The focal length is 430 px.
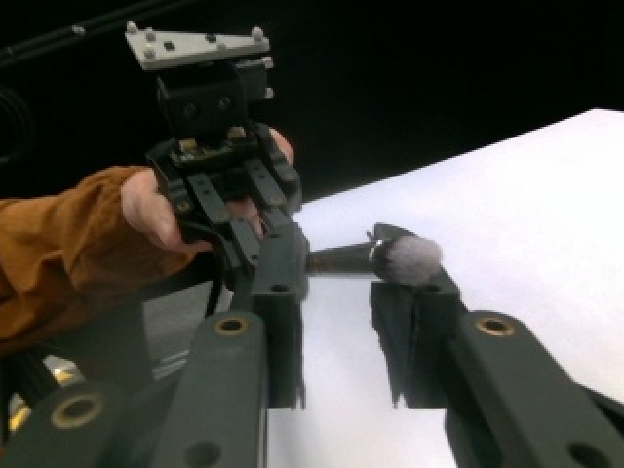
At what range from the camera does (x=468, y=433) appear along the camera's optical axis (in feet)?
0.226

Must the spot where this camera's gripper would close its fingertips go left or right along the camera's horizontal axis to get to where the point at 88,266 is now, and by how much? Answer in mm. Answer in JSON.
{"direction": "left", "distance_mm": 181}

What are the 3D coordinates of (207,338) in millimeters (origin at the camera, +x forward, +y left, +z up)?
(71, 18, -18)

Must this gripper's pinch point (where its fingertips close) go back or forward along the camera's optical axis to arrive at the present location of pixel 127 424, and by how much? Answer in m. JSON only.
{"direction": "back", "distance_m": 0.053}

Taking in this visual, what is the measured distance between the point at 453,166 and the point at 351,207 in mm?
136

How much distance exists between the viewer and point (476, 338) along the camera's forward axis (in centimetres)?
7.1

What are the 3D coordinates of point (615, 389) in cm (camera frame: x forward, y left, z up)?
(21.5, -15.1, -7.8)

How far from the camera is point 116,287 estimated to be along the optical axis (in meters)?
0.351

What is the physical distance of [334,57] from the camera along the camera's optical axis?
2.776ft

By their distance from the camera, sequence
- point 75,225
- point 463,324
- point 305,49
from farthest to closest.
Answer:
point 305,49
point 75,225
point 463,324

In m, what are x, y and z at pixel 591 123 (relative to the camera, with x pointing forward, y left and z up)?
(0.506, -0.330, 0.130)

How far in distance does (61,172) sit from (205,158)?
1.023 meters

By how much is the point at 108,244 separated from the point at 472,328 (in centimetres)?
30.5

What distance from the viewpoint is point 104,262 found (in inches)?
12.89

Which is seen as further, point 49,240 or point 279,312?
point 49,240

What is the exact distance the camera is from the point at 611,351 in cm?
23.3

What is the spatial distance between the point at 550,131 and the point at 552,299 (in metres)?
0.320

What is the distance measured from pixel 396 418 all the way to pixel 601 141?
1.309 feet

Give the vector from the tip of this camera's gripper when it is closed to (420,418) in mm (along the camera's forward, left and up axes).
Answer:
(118, -53, -94)

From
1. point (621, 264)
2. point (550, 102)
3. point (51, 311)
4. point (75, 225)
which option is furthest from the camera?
point (550, 102)

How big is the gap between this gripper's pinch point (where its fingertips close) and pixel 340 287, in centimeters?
24.8

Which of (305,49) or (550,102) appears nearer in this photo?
(305,49)

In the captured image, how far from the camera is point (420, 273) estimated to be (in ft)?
0.251

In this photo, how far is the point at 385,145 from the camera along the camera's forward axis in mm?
926

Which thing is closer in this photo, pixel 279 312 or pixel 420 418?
pixel 279 312

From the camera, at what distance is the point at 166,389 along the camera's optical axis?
0.222 ft

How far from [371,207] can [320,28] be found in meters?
0.510
